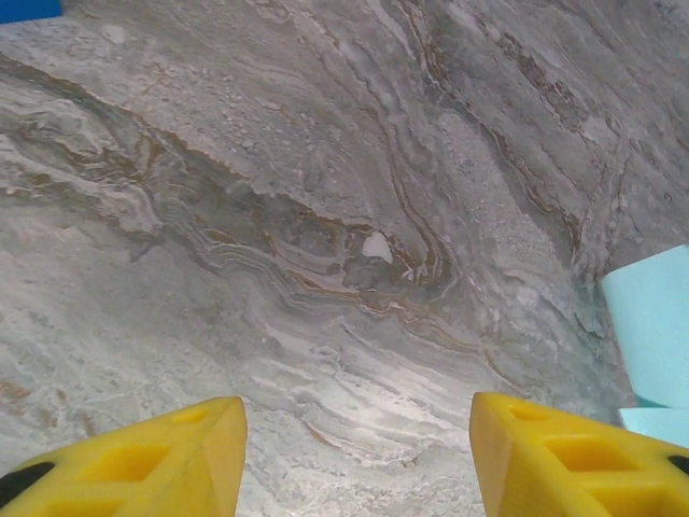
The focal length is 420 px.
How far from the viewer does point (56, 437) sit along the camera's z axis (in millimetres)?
171

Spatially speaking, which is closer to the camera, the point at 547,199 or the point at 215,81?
the point at 215,81

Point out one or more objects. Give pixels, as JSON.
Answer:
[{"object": "paper", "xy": [657, 334]}]

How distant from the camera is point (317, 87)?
262 millimetres

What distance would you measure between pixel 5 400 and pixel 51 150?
10.8 cm

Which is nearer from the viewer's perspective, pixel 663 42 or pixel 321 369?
pixel 321 369

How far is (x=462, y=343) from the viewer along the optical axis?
0.915 feet

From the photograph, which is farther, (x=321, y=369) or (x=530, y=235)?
(x=530, y=235)

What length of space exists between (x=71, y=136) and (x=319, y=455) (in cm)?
19.7

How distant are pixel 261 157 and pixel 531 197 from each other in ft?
0.73

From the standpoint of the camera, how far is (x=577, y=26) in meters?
0.42

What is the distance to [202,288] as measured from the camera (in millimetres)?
209

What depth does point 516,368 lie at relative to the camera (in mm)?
297

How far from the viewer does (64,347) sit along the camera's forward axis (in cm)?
17.8

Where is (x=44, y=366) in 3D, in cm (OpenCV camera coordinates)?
(-12.7, 4.5, 17.3)

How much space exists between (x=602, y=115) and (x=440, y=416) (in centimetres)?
34.5

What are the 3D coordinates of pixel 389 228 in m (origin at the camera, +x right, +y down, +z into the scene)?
(0.025, -0.019, 0.268)

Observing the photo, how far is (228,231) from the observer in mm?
220
